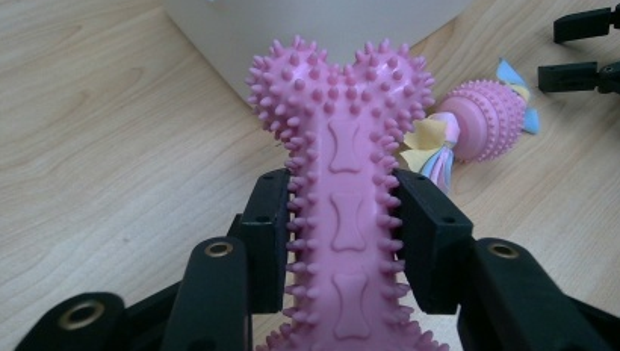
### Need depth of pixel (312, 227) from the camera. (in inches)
2.9 inches

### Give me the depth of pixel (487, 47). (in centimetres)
30.9 centimetres

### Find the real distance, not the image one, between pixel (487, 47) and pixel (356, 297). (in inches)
12.7 inches

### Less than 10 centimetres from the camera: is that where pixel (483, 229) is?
nope

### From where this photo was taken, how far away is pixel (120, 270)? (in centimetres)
19.3 centimetres

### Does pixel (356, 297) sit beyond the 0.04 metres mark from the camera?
yep

